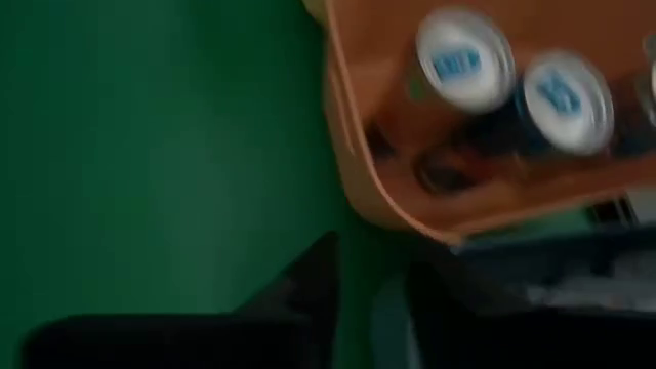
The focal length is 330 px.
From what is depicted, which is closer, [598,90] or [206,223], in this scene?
[598,90]

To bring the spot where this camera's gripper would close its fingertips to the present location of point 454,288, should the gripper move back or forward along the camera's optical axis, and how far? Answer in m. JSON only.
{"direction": "back", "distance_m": 0.042}

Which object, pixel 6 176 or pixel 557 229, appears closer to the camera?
pixel 6 176

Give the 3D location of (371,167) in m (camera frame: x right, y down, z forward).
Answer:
(0.020, -0.009, 0.163)

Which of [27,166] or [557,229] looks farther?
[557,229]

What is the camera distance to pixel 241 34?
0.973 feet

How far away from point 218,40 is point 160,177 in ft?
0.43

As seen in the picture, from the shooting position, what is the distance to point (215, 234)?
256mm

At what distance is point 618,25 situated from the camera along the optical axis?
269 mm

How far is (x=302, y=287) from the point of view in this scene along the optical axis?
67 mm

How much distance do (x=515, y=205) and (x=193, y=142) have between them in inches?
11.14

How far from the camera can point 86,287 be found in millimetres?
233

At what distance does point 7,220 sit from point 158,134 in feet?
0.38

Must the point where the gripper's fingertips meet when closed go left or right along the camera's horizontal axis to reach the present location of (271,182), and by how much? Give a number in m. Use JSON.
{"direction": "left", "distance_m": 0.059}

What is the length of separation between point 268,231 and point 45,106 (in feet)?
0.64

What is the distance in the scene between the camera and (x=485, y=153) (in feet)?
0.71

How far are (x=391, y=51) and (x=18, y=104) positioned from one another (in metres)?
0.30

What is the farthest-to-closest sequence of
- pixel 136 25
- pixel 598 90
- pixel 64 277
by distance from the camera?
pixel 136 25 → pixel 64 277 → pixel 598 90

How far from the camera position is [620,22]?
26.8 cm

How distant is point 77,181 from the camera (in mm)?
246

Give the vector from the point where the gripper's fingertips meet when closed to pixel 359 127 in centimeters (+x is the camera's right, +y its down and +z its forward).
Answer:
(0.4, -4.7, 5.5)

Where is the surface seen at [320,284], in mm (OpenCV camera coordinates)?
(-2, 20, 68)

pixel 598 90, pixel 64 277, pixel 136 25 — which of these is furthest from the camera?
pixel 136 25

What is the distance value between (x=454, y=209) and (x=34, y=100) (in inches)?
13.78

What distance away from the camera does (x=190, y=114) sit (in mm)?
272

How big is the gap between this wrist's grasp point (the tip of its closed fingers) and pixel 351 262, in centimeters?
16.6

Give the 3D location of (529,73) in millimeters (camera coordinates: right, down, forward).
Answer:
(106, -60, 177)
